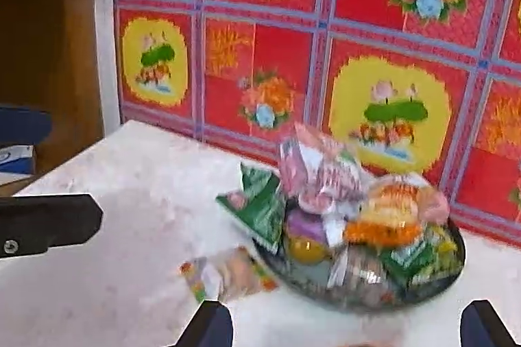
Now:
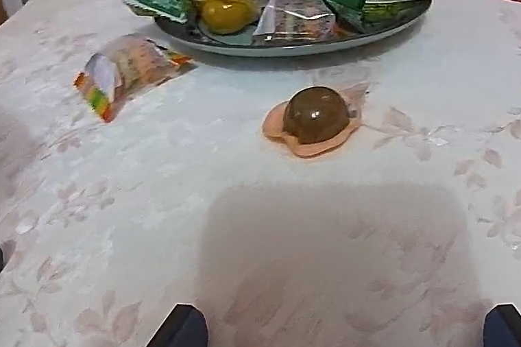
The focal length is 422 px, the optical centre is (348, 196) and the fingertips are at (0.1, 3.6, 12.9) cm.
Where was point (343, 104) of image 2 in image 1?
out of view
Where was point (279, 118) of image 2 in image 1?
out of view
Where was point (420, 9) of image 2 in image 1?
[451, 281]
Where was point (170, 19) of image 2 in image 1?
[266, 247]
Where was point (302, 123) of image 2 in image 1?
out of view
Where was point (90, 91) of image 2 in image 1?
[195, 284]
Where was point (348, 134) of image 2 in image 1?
out of view
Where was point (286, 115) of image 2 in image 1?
out of view
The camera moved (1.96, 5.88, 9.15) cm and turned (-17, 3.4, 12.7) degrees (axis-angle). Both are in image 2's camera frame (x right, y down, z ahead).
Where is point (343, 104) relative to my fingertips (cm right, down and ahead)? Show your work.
In image 1: out of view, so can't triangulate
Depth by eye ≈ 16.9 cm
Right of the camera = (x − centre x) × depth / focal length = (343 − 348) × 16.9 / 422 = -0.2 cm
Down from the camera = (y − centre y) × depth / focal length = (104 − 196) × 16.9 / 422 = -3.7 cm
Offset = (right, down, depth) − fingertips = (-0.2, -3.7, 16.9) − (0.1, 3.6, 12.9) = (-0.3, -7.3, 4.0) cm
Would closing now pinch that exact spot? no
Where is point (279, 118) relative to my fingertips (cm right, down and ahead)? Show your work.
In image 1: out of view, so can't triangulate
Depth by eye ≈ 18.1 cm
Right of the camera = (x − centre x) × depth / focal length = (279 − 348) × 18.1 / 422 = -3.0 cm
Down from the camera = (y − centre y) × depth / focal length = (118 − 196) × 18.1 / 422 = -3.3 cm
Offset = (right, down, depth) − fingertips = (-3.0, -3.3, 18.1) − (0.1, 3.6, 12.9) = (-3.1, -6.9, 5.2) cm
Would closing now pinch that exact spot? no
